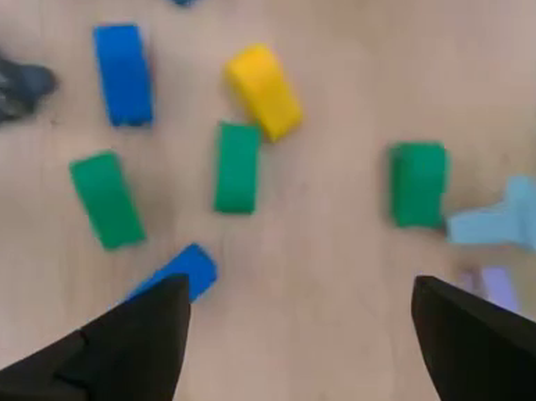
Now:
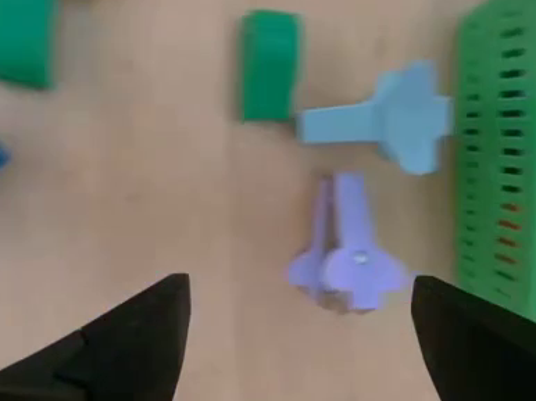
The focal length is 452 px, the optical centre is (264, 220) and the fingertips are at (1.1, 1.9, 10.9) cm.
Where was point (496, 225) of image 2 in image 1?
out of view
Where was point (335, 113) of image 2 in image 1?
[479, 217]
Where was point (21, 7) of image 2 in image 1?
[243, 160]
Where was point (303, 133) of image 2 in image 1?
[452, 235]
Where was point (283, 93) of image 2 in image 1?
[435, 203]
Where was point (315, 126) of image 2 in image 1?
[461, 229]
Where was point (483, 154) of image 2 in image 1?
out of view
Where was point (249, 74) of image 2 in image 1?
[402, 190]
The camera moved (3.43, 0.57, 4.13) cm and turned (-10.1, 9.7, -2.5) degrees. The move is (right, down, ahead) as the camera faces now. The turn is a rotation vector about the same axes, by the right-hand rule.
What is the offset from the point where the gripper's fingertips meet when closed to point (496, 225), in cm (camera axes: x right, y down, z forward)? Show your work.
In image 1: out of view, so can't triangulate
Estimated depth ≈ 17.9 cm
Right of the camera = (x − centre x) × depth / focal length = (496 − 264) × 17.9 / 452 = 9.2 cm
Down from the camera = (y − centre y) × depth / focal length = (225 − 220) × 17.9 / 452 = 0.2 cm
From the fingertips = (right, down, depth) − fingertips = (9.2, 0.2, 17.9) − (1.1, 1.9, 10.9) = (8.1, -1.7, 7.0) cm
Between the fingers? no
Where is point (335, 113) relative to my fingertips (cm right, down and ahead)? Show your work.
In image 1: (479, 217)
Lens distortion: small
Without the rotation = (479, 217) rotated by (10.1, -9.7, 2.5) degrees = (395, 146)
Parallax in x = 395 − 335 = 60 px
Pixels from centre = 395 − 264 = 131 px
Depth = (focal length × move right − pixels from centre × move ahead) / parallax = (452 × 3.43 − 131 × 4.13) / 60 = (1550.36 − 541.03) / 60 = 1009.33 / 60 = 16.8 cm
Right of the camera = (x − centre x) × depth / focal length = (335 − 264) × 16.8 / 452 = 2.6 cm
Down from the camera = (y − centre y) × depth / focal length = (113 − 220) × 16.8 / 452 = -4.0 cm
From the fingertips = (right, down, depth) − fingertips = (2.6, -4.0, 16.8) − (1.1, 1.9, 10.9) = (1.5, -5.9, 5.9) cm
Between the fingers? no
